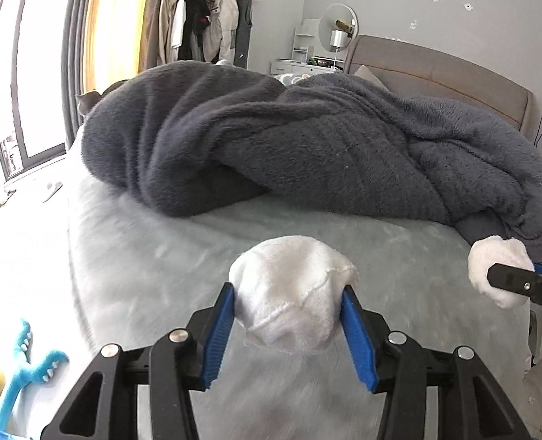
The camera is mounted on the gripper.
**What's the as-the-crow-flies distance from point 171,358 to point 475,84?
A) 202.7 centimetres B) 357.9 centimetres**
A

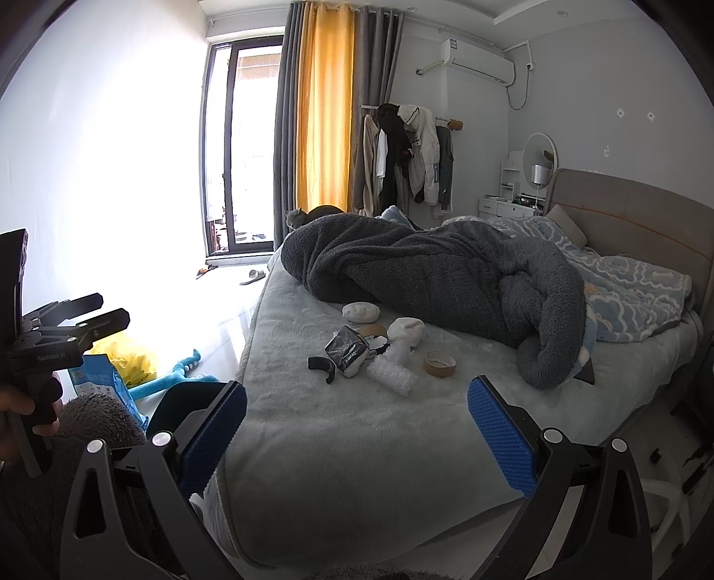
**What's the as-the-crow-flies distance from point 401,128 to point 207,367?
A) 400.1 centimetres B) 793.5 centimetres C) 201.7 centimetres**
C

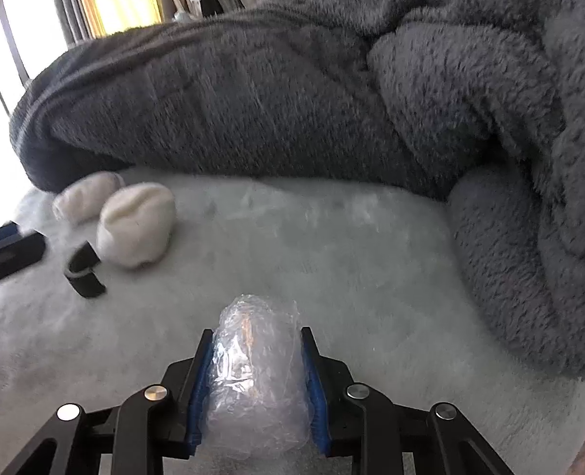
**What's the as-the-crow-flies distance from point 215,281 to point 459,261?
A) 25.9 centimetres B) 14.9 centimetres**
B

